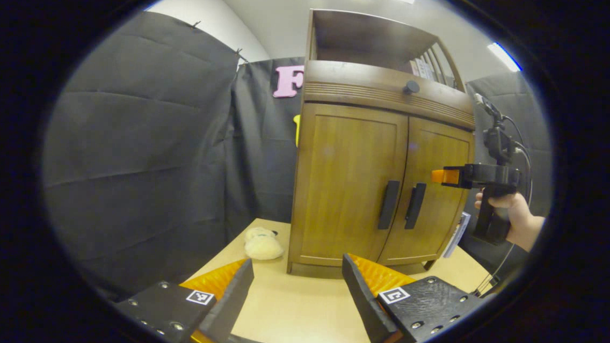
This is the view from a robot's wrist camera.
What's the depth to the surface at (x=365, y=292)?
The camera is 7.0 cm from the surface at (x=365, y=292).
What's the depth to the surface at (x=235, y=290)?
The camera is 7.5 cm from the surface at (x=235, y=290).
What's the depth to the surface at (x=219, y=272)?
The camera is 8.6 cm from the surface at (x=219, y=272).
